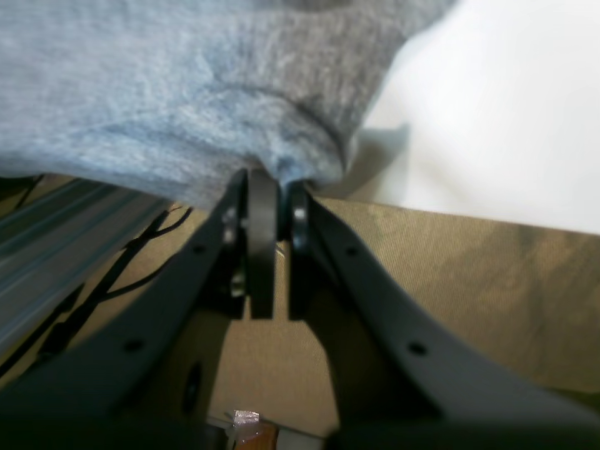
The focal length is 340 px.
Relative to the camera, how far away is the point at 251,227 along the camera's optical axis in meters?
0.089

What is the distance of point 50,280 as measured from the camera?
8.70 inches

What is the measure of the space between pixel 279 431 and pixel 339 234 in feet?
5.517

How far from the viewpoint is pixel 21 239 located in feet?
0.717

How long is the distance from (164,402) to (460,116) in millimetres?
139

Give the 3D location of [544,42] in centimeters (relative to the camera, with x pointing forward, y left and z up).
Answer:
(12.4, -8.4, 6.3)

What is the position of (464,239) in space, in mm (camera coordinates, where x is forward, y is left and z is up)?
(932, -427, -38)

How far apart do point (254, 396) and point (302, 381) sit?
0.243 m

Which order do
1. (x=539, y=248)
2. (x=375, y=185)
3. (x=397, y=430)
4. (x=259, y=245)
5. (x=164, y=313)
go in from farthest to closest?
(x=539, y=248), (x=375, y=185), (x=259, y=245), (x=164, y=313), (x=397, y=430)

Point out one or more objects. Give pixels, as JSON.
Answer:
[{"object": "t-shirt", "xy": [124, 94]}]

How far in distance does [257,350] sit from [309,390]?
0.267m

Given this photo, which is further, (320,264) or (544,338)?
(544,338)

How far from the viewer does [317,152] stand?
0.113 m

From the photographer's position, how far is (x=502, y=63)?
12.9cm

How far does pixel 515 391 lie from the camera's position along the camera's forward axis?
0.052 metres

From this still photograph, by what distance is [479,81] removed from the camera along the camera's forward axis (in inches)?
5.21

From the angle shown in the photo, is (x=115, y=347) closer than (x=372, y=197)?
Yes

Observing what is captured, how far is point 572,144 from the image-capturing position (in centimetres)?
13.9
